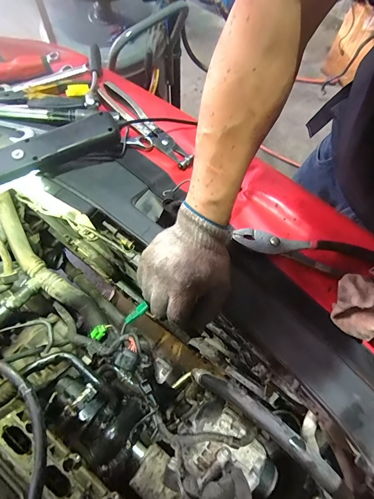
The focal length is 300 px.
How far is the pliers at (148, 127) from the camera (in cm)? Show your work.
Opposite edges: (103, 84), (188, 165)
Physical size parallel to the image plane ~ 19.6 cm
Size in the image = sqrt((188 - 103)**2 + (165 - 84)**2) = 117 px
Distance from the camera = focal length * physical size / size in the image = 300 * 19.6 / 117 = 50.3 cm
